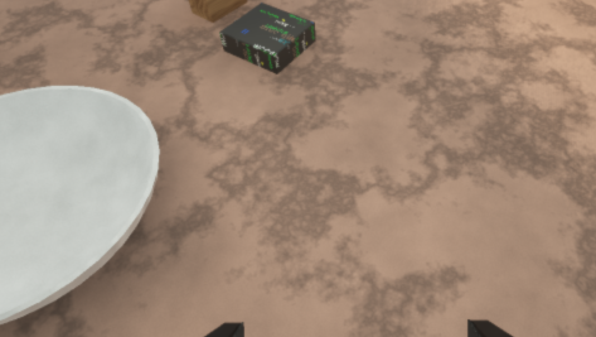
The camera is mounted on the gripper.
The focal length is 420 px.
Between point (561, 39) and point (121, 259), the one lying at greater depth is point (561, 39).
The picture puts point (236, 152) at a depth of 31.1 cm.
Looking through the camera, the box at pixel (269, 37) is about 35.9 cm away.
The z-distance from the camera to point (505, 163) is 28.3 cm.
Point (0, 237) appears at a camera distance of 27.9 cm.
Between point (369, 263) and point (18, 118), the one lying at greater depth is point (18, 118).
